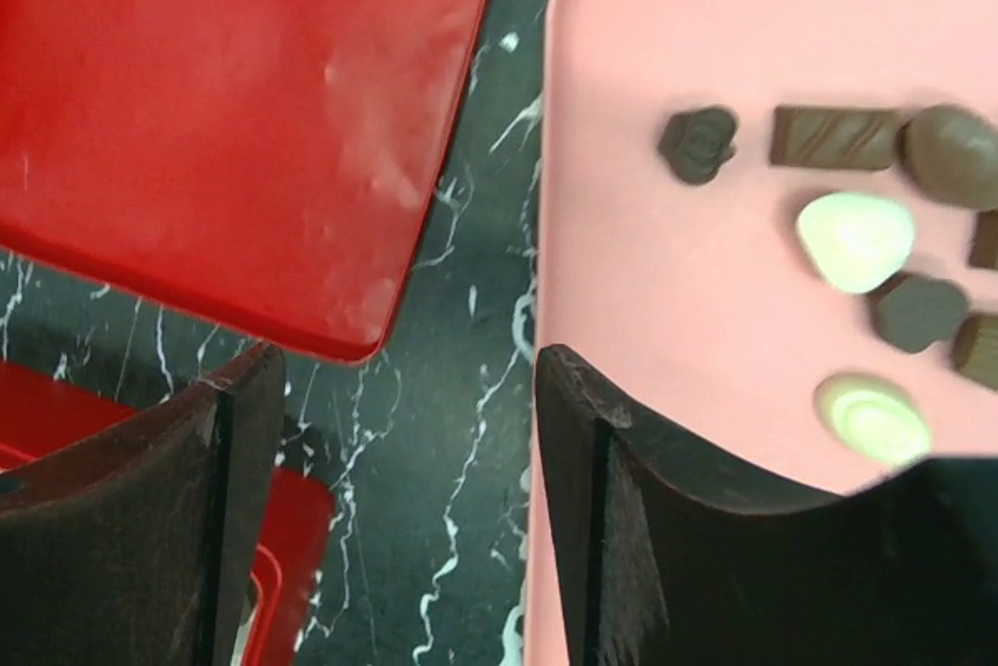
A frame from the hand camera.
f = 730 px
> To slide the dark brown chocolate at [838, 139] away from the centre of the photo, which side of it should I push, left or right?
left
> Hit the pink tray at [750, 10] from its right side, as seen in the image: would it move toward the picture's middle?
yes
